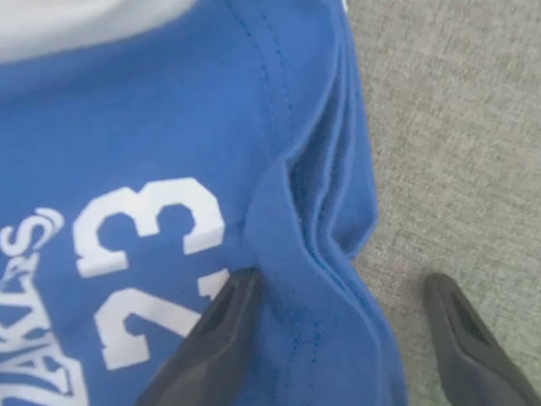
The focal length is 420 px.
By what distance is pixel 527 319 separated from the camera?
0.087 metres

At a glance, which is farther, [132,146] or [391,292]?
[132,146]

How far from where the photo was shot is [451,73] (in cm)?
10.0

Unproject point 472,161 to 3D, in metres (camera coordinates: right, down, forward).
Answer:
(0.048, -0.010, 0.095)

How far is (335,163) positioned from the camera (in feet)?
0.328

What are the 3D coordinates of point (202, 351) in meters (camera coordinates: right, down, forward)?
(-0.013, 0.029, 0.083)

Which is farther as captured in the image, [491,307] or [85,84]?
[85,84]

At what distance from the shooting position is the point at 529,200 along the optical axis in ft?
0.301

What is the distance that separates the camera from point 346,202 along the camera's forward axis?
98 mm

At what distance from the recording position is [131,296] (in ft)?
0.347

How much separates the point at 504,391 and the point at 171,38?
4.44 inches

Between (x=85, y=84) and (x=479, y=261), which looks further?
(x=85, y=84)

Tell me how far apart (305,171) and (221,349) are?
0.146 feet

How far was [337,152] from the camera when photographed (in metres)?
0.101

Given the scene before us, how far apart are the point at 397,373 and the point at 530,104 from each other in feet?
0.232

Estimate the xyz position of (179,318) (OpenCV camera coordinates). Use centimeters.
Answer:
(-2.2, 2.8, 10.3)

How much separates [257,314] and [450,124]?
0.064m

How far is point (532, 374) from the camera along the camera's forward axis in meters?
0.085

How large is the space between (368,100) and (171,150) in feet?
0.166

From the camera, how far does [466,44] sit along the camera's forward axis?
101mm
